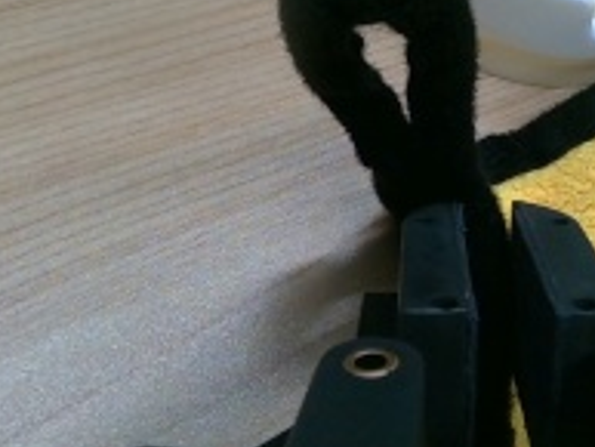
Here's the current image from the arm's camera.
**Question:** Along the viewing direction, how far away is pixel <66, 57>?
A: 13.6cm
B: 2.7cm
C: 8.0cm
D: 4.7cm
**Answer:** A

**Question:** Guess how far pixel <152, 192> is from the lens.
A: 6.0cm
B: 12.2cm
C: 24.8cm
**Answer:** B

**Question:** What is the depth value of pixel <121, 325>?
A: 15.8cm
B: 10.9cm
**Answer:** B

**Question:** depth from camera for pixel <198, 32>
A: 6.8cm
B: 3.2cm
C: 1.5cm
D: 14.3cm
**Answer:** D

**Question:** Need depth of pixel <497, 405> from the camera.
A: 8.6cm
B: 13.9cm
C: 5.3cm
**Answer:** A

